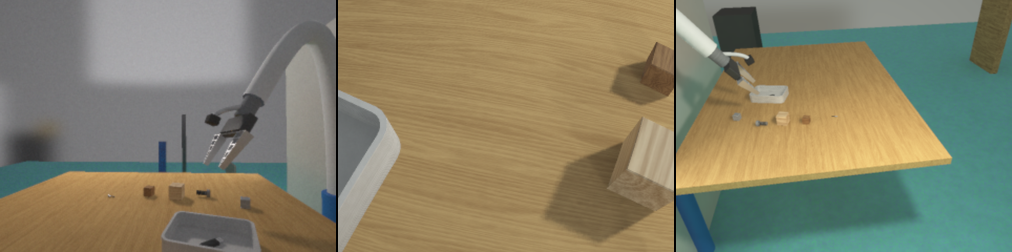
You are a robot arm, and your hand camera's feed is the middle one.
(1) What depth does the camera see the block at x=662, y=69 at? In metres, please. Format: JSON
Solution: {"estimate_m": 0.253}
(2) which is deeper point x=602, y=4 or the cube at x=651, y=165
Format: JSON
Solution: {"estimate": "point x=602, y=4"}
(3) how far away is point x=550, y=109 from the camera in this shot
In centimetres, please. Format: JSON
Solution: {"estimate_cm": 26.5}
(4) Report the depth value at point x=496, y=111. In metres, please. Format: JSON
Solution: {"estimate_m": 0.263}
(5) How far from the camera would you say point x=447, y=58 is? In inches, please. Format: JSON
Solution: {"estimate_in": 11.3}
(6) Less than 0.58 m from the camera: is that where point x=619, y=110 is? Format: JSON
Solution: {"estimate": true}
